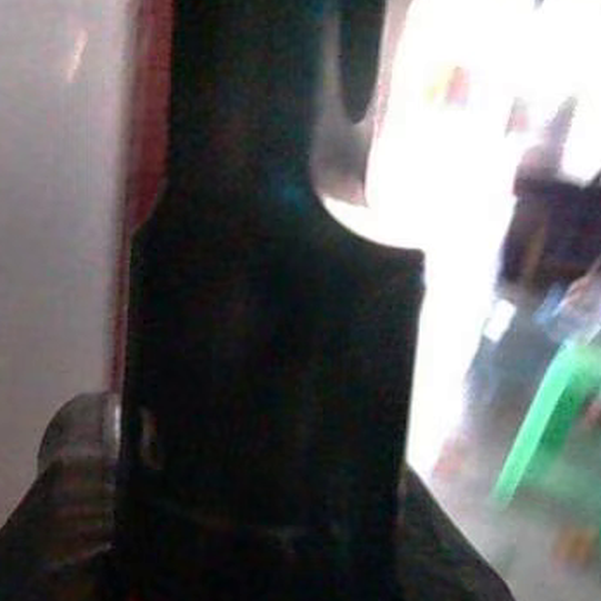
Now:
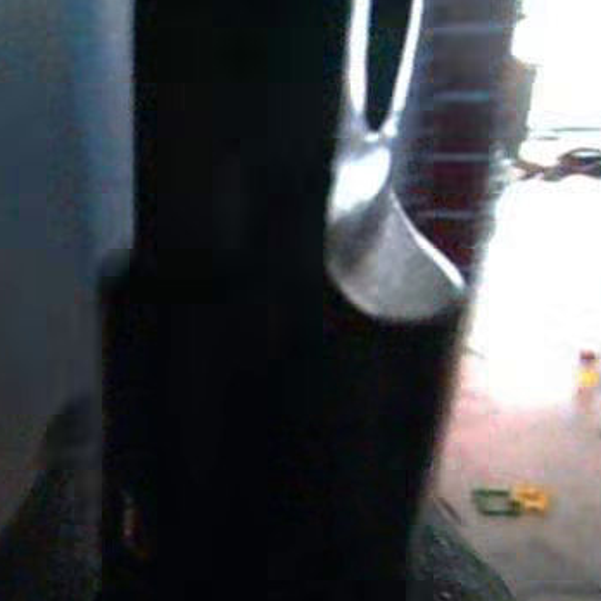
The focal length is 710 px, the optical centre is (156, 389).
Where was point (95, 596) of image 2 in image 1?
on the gripper
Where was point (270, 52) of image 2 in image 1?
on the gripper
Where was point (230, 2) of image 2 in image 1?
on the gripper
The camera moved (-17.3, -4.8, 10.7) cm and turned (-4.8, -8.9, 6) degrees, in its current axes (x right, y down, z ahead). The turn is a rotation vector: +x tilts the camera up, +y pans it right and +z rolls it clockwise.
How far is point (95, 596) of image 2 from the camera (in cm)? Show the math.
Same point in image 1: it moves with the camera, so can't triangulate
Estimated depth: about 6.1 cm
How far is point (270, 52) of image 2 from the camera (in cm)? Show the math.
Same point in image 1: it moves with the camera, so can't triangulate
Estimated depth: about 4.9 cm
